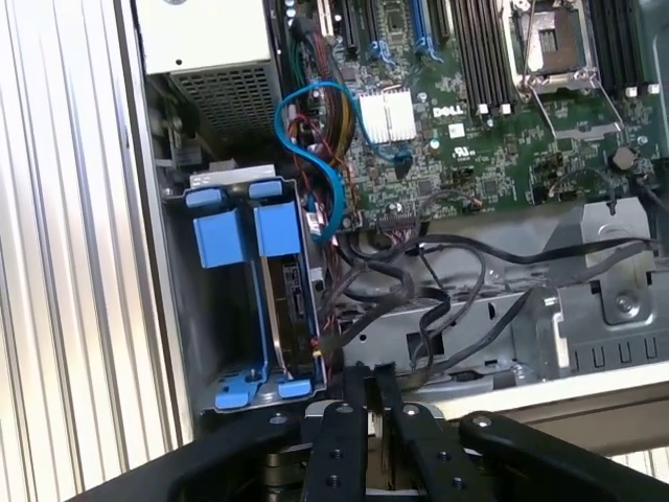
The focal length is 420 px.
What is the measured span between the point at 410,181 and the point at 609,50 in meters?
0.218

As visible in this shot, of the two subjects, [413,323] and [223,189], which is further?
[413,323]

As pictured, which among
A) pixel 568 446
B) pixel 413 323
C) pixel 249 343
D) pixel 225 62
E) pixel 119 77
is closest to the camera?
pixel 568 446

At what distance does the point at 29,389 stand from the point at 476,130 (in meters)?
0.442

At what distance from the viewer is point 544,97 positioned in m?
0.366

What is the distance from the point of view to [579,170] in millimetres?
368

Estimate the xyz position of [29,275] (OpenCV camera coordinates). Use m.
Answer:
(-0.258, 0.016, 0.348)

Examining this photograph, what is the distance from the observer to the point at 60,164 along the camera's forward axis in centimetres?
35.2

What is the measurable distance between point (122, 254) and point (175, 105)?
172mm

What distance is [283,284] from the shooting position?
21.8 cm

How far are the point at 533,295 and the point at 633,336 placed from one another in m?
0.106

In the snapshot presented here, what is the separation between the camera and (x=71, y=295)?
350 mm

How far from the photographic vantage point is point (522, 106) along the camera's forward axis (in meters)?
0.365

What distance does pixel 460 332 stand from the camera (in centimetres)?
27.7

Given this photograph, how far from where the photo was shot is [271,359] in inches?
10.05

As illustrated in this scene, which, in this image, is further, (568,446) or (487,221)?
(487,221)

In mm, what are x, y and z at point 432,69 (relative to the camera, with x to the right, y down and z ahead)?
(86, -163, 358)

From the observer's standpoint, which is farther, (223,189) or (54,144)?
(54,144)

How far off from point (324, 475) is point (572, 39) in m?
0.430

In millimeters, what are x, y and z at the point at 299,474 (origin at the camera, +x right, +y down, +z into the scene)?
(-9, 55, 105)

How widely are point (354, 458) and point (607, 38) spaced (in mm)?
440

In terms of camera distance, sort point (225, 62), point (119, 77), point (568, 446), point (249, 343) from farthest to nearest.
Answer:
point (119, 77), point (249, 343), point (225, 62), point (568, 446)

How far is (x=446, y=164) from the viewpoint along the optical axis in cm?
35.9
